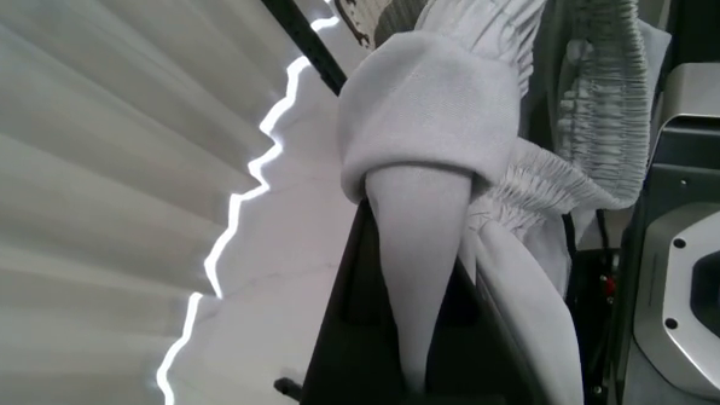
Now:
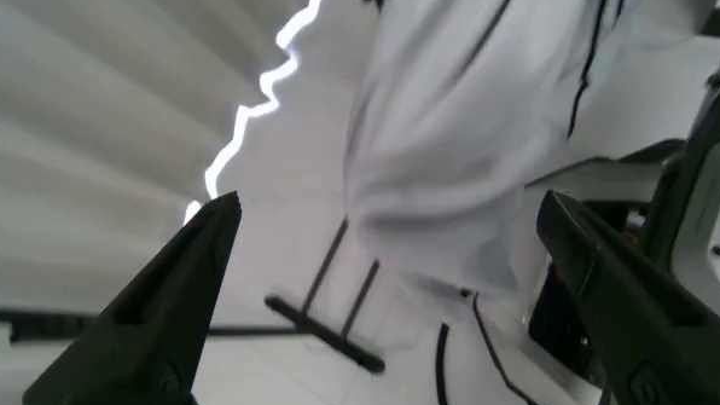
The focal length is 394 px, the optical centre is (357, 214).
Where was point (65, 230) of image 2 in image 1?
[70, 339]
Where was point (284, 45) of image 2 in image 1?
[268, 130]
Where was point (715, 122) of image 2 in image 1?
[647, 202]
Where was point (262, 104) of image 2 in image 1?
[254, 189]
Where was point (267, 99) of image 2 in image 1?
[258, 183]
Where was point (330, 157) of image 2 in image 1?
[323, 232]
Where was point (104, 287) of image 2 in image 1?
[111, 391]
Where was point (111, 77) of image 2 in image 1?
[109, 187]
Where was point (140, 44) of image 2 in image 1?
[134, 152]
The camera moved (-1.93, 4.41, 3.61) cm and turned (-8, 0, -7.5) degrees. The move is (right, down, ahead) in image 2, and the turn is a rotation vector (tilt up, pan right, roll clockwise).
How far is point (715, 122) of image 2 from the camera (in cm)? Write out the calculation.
In image 1: (647, 202)
Lens distortion: small
Corrected for the turn = (647, 202) rotated by (8, 0, 7.5) degrees = (652, 185)
Shift in x = 652 - 715 = -63 px
Pixels from centre = 652 - 357 = 295 px
Depth = (focal length × move right - pixels from centre × move ahead) / shift = (394 × (-1.93) - 295 × 3.61) / (-63) = (-760.42 - 1064.95) / (-63) = -1825.37 / (-63) = 29.0 cm
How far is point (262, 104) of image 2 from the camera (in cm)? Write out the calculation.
In image 1: (254, 189)
Lens distortion: small
Corrected for the turn = (254, 189) rotated by (8, 0, 7.5) degrees = (260, 119)
Shift in y = 119 - 104 = 15 px
Pixels from centre = 119 - 214 = -95 px
Depth = (focal length × move down - pixels from centre × move ahead) / shift = (394 × 4.41 - (-95) × 3.61) / 15 = (1737.54 - (-342.95)) / 15 = 2080.49 / 15 = 138.7 cm
